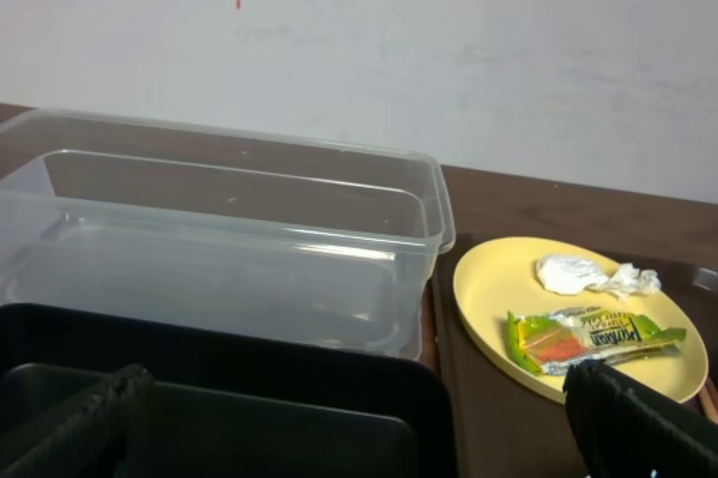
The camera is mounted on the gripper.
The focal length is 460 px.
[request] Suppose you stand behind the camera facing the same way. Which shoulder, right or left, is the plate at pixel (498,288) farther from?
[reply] left
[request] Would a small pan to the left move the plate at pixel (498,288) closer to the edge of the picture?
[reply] yes
